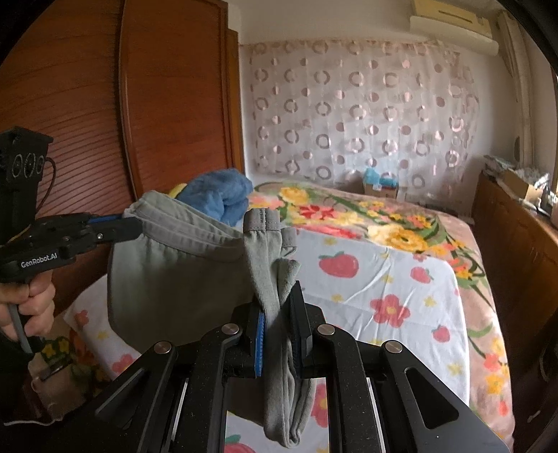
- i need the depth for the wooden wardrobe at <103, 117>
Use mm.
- about 596 mm
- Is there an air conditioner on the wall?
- Yes, there is one high on the wall.
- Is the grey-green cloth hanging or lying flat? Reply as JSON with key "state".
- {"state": "hanging"}
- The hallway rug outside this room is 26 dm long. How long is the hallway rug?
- 26 dm
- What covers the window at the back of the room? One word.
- Curtain
